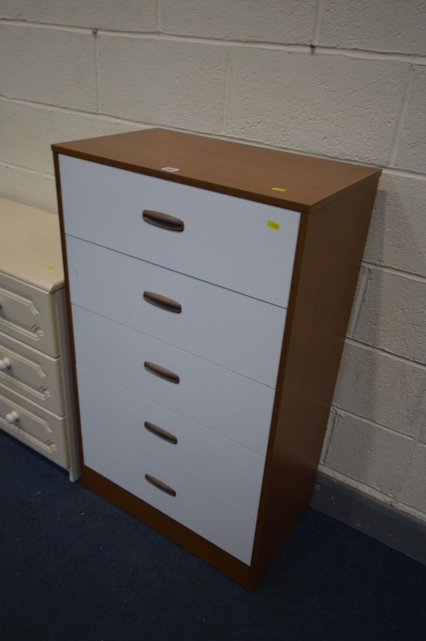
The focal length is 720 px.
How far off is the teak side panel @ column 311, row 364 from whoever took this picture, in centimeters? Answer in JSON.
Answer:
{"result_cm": 174.8}
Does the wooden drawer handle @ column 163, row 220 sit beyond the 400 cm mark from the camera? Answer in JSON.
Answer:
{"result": false}
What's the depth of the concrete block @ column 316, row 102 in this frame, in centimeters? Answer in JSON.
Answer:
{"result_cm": 179.9}
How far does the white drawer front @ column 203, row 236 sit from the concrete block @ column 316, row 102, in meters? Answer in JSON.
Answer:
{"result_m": 0.498}
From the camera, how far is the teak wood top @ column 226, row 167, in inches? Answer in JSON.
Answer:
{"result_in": 65.1}
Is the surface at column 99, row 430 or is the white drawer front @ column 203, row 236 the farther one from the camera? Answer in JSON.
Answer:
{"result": "surface at column 99, row 430"}
